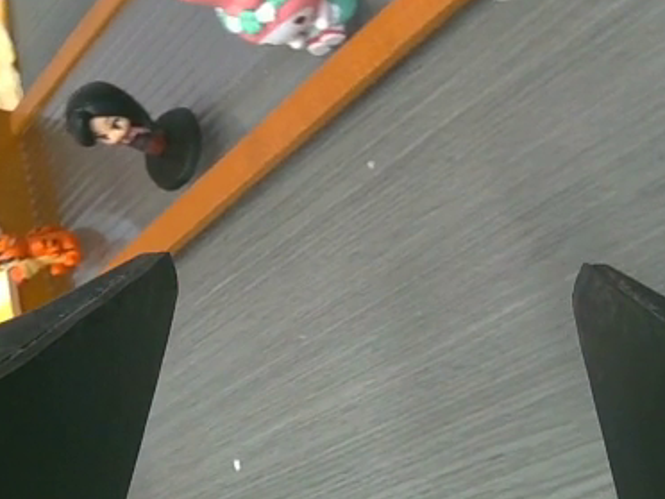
The small orange tiger closer than 52 centimeters to the fingertips? Answer yes or no.
=> Yes.
